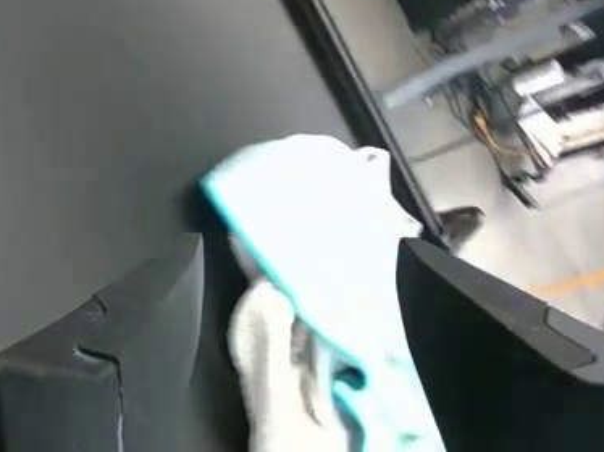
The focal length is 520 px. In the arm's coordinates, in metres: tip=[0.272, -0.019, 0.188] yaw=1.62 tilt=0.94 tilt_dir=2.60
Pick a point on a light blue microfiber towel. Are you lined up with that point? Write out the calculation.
Light blue microfiber towel: at (297, 192)
Where the gripper would land, going straight down: (28, 321)
Offset right in the image ≈ 0.152 m
Offset up in the image ≈ 0.090 m
Image right, in the arm's axes = (cos(yaw), sin(yaw)) = (cos(1.62), sin(1.62)) = (-0.049, 0.999)
Image up, in the arm's axes = (-sin(yaw), cos(yaw)) = (-0.999, -0.049)
Move = offset right × image right + offset up × image up = 0.152 × (-0.049, 0.999) + 0.090 × (-0.999, -0.049) = (-0.097, 0.147) m
Target = tip + move = (0.272, -0.019) + (-0.097, 0.147) = (0.175, 0.128) m
Distance to move = √((-0.097)² + 0.147²) = 0.176 m
Lined up (within 0.02 m)? 0.176 ≥ 0.02, so no
